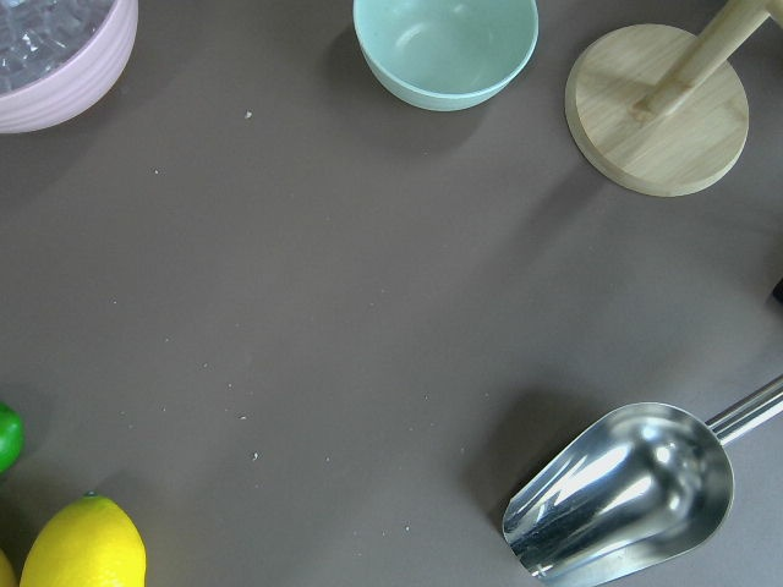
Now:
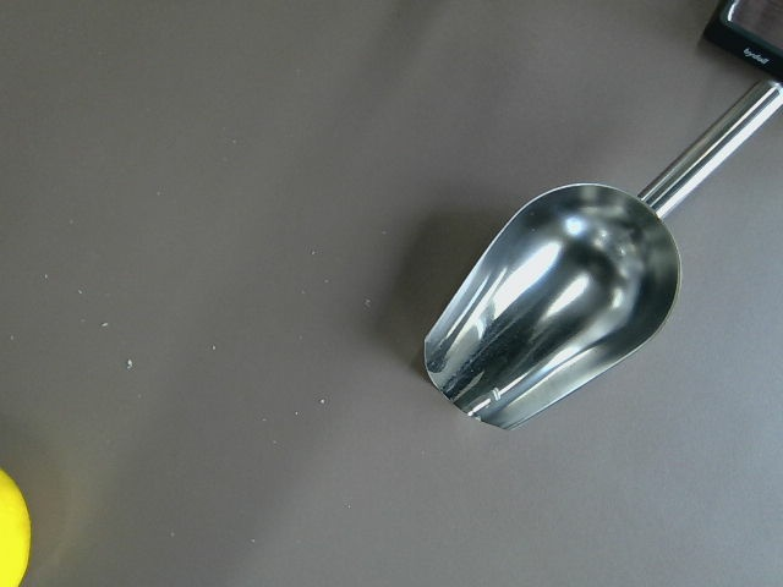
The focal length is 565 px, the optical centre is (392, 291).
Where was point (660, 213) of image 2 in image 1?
[722, 442]
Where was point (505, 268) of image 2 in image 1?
[587, 455]
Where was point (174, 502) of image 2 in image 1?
out of view
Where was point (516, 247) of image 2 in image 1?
[598, 441]
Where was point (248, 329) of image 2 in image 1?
[359, 450]
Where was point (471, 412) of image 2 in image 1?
[535, 573]
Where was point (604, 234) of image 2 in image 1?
[672, 445]
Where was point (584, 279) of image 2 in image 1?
[648, 479]
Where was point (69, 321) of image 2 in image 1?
[214, 407]
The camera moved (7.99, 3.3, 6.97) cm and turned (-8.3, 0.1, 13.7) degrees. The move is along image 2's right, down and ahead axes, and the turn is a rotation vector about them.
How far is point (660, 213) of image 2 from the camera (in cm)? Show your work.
In image 1: (722, 442)
Lens distortion: small
Corrected for the turn = (722, 442) rotated by (8.3, -0.1, -13.7) degrees = (731, 278)
Disparity in x = 731 - 660 = 71 px
Pixels from centre = 731 - 392 = 339 px
Depth = (focal length · move right - pixels from centre · move ahead) / disparity = (565 · 7.99 - 339 · 6.97) / 71 = (4514.35 - 2362.83) / 71 = 2151.52 / 71 = 30.3 cm
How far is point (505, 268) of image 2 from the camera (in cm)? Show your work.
In image 1: (587, 455)
Lens distortion: small
Corrected for the turn = (587, 455) rotated by (8.3, -0.1, -13.7) degrees = (604, 321)
Disparity in x = 604 - 505 = 99 px
Pixels from centre = 604 - 392 = 212 px
Depth = (focal length · move right - pixels from centre · move ahead) / disparity = (565 · 7.99 - 212 · 6.97) / 99 = (4514.35 - 1477.64) / 99 = 3036.71 / 99 = 30.7 cm
